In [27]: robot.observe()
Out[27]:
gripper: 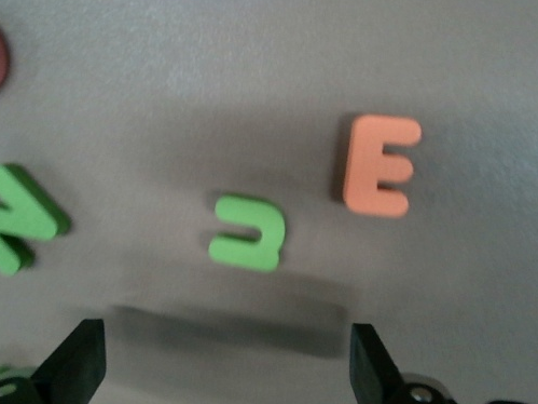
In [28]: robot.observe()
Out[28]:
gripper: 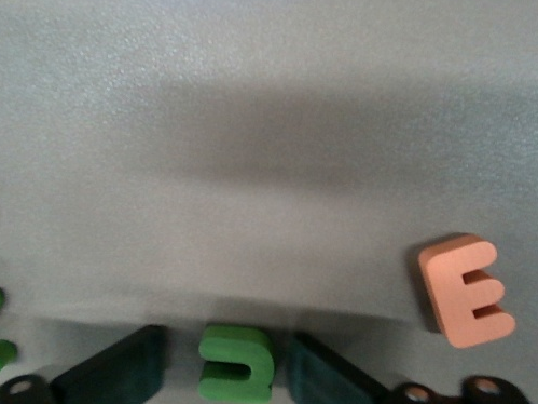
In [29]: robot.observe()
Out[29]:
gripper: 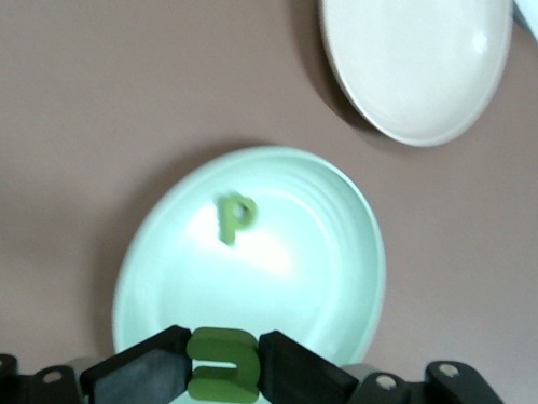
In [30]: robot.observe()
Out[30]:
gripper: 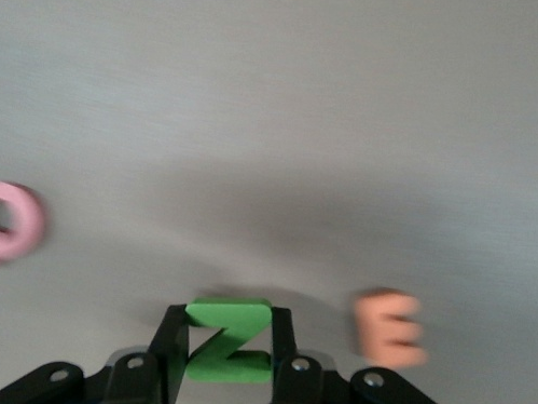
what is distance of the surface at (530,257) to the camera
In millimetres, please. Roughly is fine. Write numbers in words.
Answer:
one hundred ninety-three millimetres
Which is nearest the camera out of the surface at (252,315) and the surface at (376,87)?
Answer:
the surface at (252,315)
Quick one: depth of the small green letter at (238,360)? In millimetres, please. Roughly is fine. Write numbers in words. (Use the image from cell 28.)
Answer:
one hundred thirty-three millimetres
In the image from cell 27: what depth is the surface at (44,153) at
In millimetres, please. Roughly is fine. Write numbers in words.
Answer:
one hundred forty-four millimetres
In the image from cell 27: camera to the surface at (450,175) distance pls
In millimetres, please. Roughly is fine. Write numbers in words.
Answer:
one hundred forty-one millimetres
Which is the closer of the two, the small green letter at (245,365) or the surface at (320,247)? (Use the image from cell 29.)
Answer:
the small green letter at (245,365)
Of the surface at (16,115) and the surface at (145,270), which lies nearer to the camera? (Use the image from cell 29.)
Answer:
the surface at (16,115)
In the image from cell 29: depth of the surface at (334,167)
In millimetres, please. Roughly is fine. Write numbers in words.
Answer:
two hundred ninety-nine millimetres
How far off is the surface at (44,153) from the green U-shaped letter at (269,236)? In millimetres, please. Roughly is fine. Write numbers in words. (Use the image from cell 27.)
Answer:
eighty-five millimetres
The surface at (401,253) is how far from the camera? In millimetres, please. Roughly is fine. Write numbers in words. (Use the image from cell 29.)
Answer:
three hundred seventy-nine millimetres
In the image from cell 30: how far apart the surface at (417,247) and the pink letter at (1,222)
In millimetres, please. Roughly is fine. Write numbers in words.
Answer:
one hundred eighty-five millimetres
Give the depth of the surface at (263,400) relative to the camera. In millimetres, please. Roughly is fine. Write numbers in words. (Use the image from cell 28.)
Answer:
one hundred thirty-six millimetres
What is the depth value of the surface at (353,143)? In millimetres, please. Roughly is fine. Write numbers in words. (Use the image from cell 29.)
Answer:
three hundred thirty-four millimetres
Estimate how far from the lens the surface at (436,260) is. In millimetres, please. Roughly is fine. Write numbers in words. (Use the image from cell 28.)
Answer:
one hundred twenty-four millimetres
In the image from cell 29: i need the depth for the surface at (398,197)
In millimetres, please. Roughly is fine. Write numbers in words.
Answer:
three hundred sixty-seven millimetres
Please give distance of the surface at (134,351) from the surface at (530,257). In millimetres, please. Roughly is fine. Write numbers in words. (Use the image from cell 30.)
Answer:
one hundred seventy-four millimetres
